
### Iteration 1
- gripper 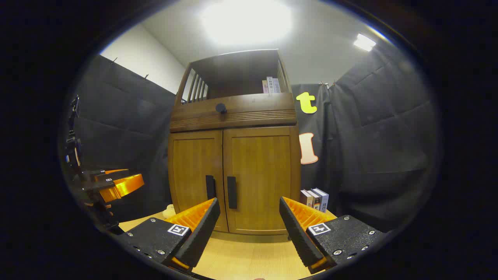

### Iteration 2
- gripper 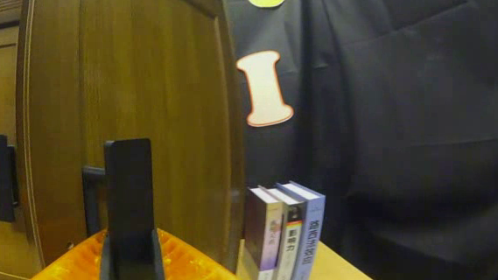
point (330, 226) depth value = 40 inches
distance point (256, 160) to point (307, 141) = 8 inches
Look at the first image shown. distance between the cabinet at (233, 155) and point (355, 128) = 34 inches
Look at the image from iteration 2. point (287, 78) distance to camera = 40 inches
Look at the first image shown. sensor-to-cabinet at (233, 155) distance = 17 inches
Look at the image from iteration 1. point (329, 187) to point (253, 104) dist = 40 inches
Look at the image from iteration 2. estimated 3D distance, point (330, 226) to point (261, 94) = 25 inches
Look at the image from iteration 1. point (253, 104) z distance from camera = 18 inches
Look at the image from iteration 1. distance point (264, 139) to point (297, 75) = 51 inches
